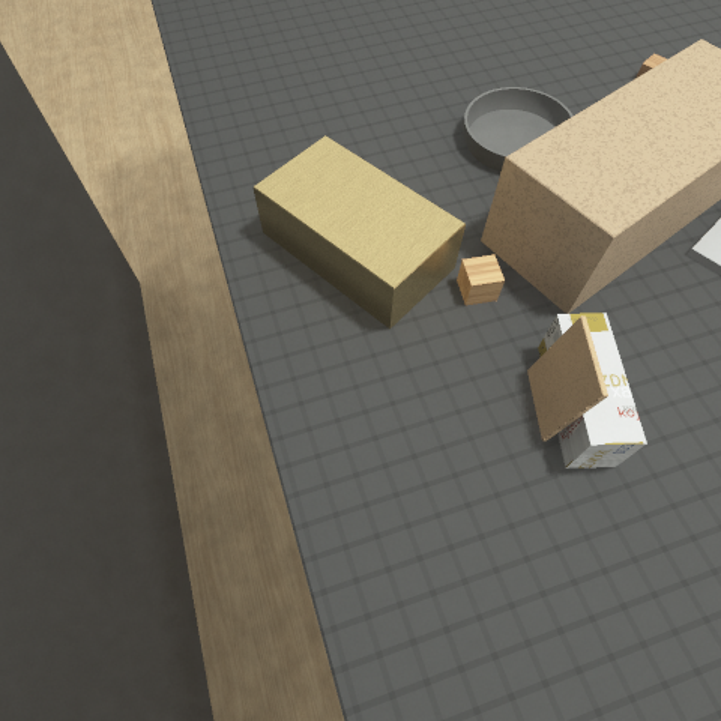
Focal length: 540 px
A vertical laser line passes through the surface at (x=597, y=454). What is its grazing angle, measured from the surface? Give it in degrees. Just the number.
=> 0
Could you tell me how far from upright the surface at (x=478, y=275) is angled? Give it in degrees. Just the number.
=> 89
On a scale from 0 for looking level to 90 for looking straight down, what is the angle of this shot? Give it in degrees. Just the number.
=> 61
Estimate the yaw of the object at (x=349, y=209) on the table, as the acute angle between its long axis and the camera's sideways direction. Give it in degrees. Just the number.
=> 43
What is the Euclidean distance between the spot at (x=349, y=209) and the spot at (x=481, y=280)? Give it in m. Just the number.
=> 0.13
